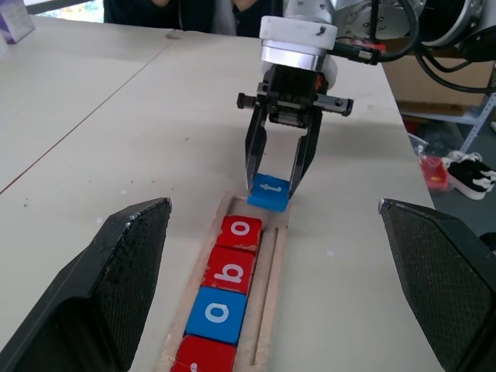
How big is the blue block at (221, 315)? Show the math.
Physical span ≈ 3.1 cm
Endpoints: (192, 308), (241, 320)
Span in pixels = √((241 − 192)² + (320 − 308)²) = 50 px
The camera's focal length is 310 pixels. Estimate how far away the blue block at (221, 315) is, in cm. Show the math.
Depth = focal length × physical span / span in pixels = 310 × 3.1 / 50 = 19.2 cm
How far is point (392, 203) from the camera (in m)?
0.085
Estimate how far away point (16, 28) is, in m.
0.500
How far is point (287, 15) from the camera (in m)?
0.224
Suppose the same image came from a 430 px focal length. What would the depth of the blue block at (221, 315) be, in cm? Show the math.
Depth = focal length × physical span / span in pixels = 430 × 3.1 / 50 = 26.7 cm
